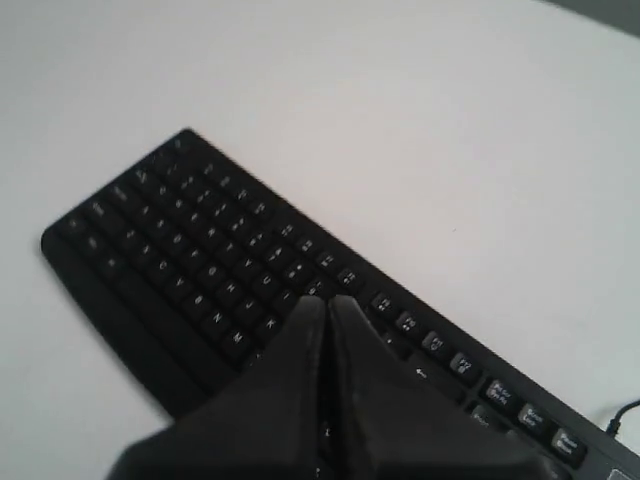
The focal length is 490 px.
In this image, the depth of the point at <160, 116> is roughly 449mm.
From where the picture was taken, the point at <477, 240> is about 371mm away.
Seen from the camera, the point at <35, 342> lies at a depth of 325mm.
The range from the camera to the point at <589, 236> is 371mm.
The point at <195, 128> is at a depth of 440mm.
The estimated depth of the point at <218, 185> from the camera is 368mm.
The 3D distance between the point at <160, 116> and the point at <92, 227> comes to 138mm.
